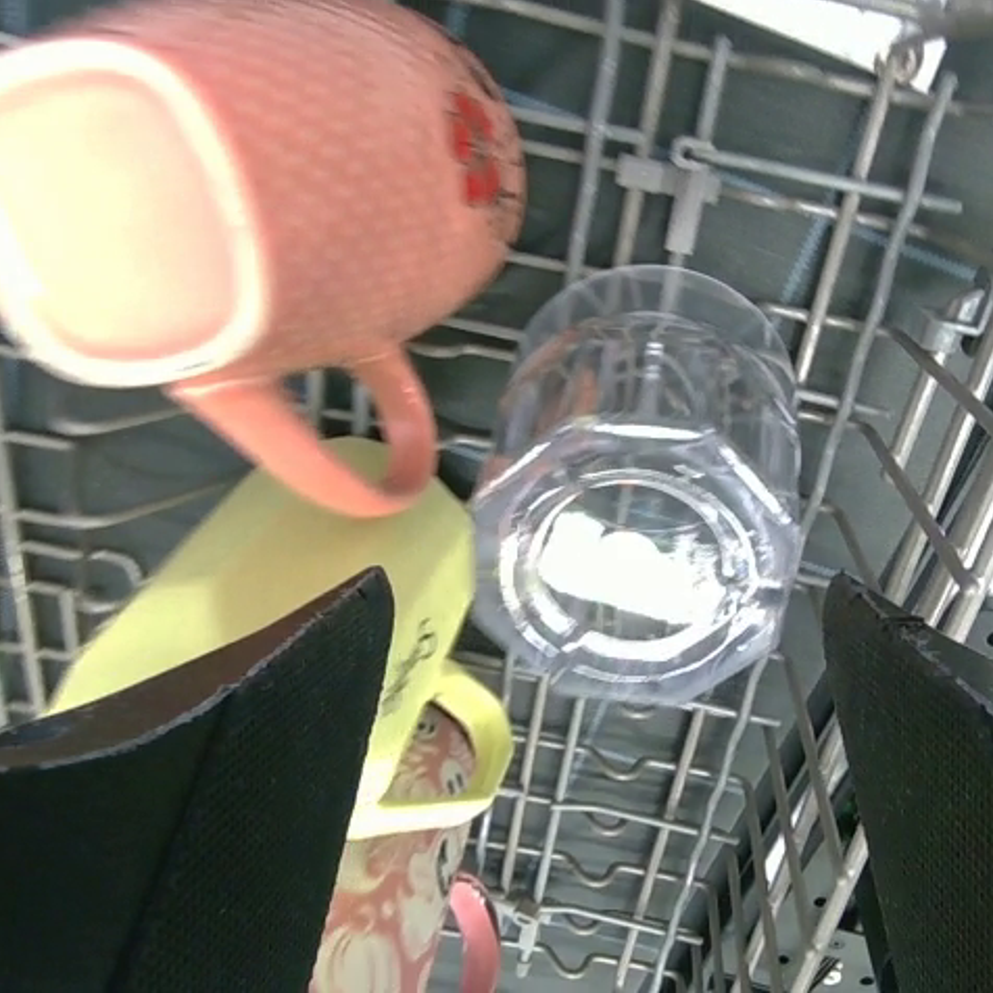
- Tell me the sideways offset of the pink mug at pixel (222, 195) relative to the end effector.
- 5.5 cm left.
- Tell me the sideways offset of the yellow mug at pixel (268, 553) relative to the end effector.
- 7.9 cm left.
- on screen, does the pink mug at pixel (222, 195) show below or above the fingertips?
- Above.
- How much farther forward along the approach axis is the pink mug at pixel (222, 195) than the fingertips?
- 2.6 cm.
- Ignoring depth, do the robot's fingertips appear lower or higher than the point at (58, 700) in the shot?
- Higher.
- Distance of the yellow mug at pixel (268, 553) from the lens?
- 18.8 cm.
